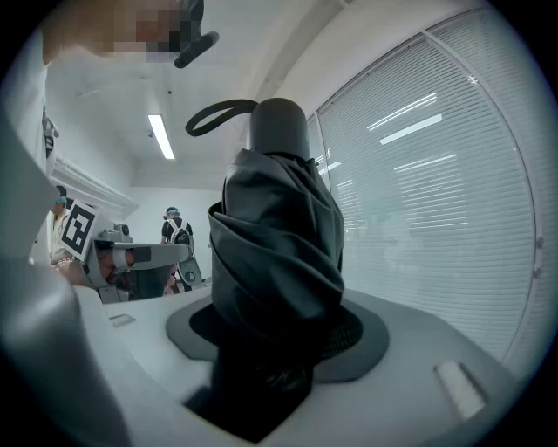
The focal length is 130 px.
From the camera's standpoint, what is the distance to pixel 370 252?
0.689 metres

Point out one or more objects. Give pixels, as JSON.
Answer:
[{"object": "folded black umbrella", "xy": [277, 252]}]

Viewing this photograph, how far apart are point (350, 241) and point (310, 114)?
46.79 inches

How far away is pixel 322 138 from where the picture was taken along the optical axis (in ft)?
3.147

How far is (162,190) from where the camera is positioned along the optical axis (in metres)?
3.242

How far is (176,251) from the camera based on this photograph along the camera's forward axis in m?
0.153

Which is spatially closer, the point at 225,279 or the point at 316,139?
the point at 225,279

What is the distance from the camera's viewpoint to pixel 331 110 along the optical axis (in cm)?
82.4

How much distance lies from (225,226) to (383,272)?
871 mm

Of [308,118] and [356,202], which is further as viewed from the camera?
[308,118]

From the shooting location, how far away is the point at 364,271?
0.715 m

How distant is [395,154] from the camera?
1.679 feet

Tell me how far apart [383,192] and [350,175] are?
252 millimetres

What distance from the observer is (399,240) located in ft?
1.757

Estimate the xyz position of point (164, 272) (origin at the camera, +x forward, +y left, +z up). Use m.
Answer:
(0.161, 0.182, -0.080)

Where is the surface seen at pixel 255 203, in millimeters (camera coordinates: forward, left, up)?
(71, 13, 10)

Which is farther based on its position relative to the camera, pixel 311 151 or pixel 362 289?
pixel 311 151
